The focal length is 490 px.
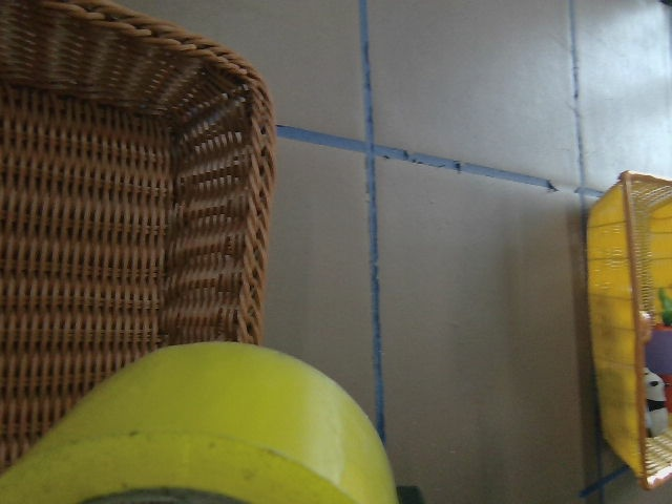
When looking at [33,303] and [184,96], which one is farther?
[184,96]

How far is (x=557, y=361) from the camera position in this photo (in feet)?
2.008

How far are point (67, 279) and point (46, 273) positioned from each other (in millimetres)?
11

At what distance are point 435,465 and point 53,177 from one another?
398mm

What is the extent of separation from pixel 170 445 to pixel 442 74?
492 mm

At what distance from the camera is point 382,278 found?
437 mm

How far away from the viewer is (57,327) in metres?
0.269

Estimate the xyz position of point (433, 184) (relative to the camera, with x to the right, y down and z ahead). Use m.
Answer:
(0.096, -0.070, 0.487)

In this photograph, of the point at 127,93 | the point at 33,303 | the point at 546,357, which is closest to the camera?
the point at 33,303

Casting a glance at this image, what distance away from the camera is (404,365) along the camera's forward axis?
44.7 cm

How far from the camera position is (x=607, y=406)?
2.125 feet

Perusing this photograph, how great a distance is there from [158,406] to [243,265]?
180mm

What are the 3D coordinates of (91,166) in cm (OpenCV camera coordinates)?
(-14.2, -5.1, 28.3)

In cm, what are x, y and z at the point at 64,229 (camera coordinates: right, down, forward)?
(-15.3, -1.4, 27.4)

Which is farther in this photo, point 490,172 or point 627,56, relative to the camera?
point 627,56

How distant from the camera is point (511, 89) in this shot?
1.917ft

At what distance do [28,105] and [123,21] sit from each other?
0.249ft

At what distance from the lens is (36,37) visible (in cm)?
24.2

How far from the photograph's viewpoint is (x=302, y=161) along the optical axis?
1.281 ft

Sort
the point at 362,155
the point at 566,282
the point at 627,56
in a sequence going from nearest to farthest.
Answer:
the point at 362,155, the point at 566,282, the point at 627,56

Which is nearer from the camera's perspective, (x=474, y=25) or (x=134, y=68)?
(x=134, y=68)

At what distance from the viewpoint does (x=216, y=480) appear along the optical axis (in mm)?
91

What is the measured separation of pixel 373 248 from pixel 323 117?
0.120 metres
